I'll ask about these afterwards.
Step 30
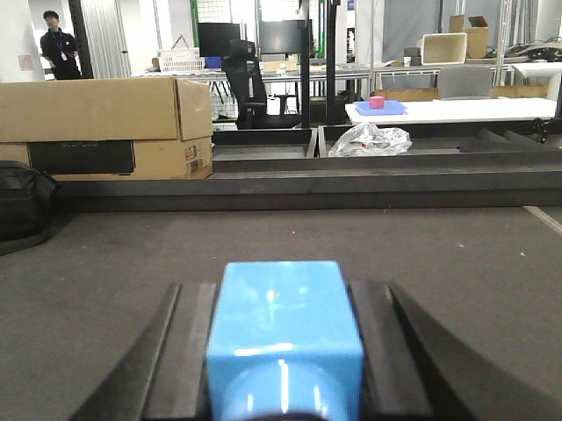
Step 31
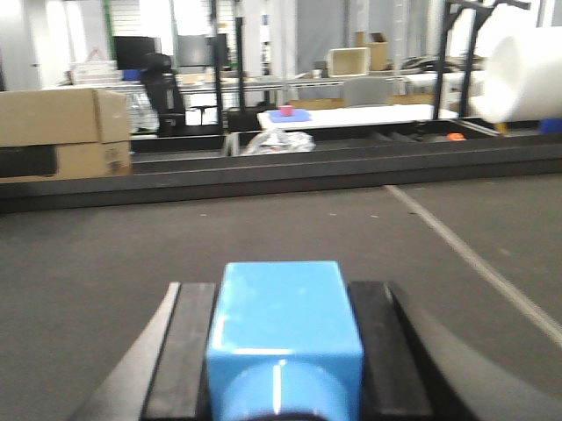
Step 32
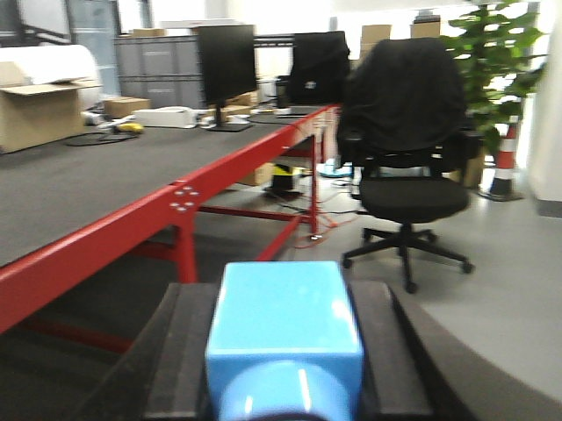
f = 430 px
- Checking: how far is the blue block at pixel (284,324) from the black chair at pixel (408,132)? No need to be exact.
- Roughly 87 inches
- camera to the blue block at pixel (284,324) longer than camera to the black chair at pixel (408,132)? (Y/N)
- N
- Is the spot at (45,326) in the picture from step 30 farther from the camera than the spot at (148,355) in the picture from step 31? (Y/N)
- Y
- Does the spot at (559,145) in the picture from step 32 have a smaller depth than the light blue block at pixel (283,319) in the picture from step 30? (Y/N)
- N
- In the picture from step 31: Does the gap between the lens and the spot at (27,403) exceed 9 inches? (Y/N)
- Y
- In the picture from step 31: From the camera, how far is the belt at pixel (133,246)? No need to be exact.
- Roughly 34 inches
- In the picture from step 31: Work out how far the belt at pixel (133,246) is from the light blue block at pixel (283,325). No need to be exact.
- Roughly 33 inches
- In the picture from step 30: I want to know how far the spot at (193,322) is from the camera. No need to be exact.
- Roughly 4 inches
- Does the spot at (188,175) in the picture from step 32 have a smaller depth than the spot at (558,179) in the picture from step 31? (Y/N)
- N
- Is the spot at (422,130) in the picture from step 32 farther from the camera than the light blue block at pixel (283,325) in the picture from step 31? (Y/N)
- Y
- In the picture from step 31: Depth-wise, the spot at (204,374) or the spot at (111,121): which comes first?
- The spot at (204,374)
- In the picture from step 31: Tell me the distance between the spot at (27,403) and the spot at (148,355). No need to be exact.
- Roughly 21 inches
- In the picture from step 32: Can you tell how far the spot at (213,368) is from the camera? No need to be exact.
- Roughly 3 inches
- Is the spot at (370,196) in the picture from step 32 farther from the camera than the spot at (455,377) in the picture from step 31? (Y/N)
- Y
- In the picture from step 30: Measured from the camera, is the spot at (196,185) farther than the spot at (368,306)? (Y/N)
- Y
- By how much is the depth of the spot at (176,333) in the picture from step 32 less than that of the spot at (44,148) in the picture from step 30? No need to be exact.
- 34 inches
